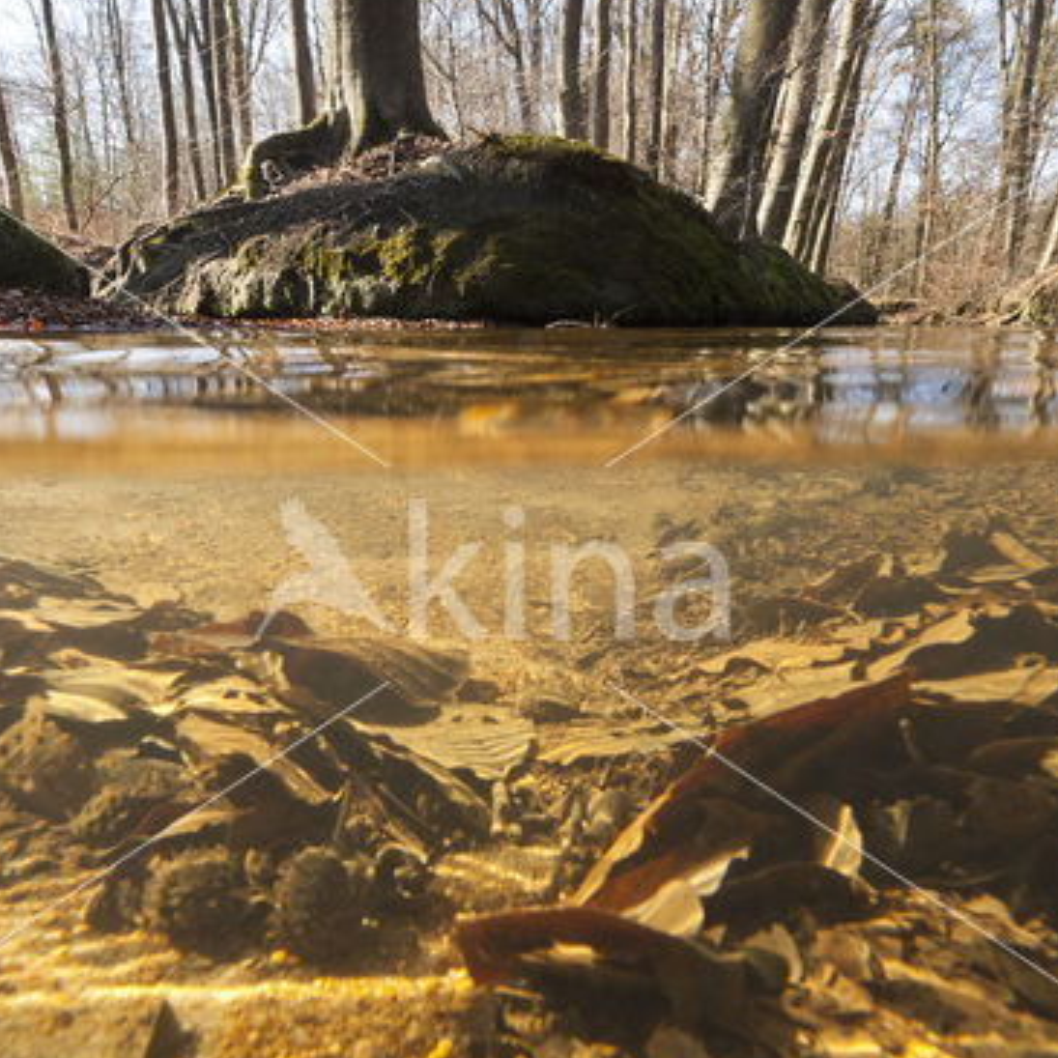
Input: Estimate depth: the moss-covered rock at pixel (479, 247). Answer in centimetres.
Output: 414.9 centimetres
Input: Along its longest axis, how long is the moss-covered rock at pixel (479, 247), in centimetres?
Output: 330.0 centimetres
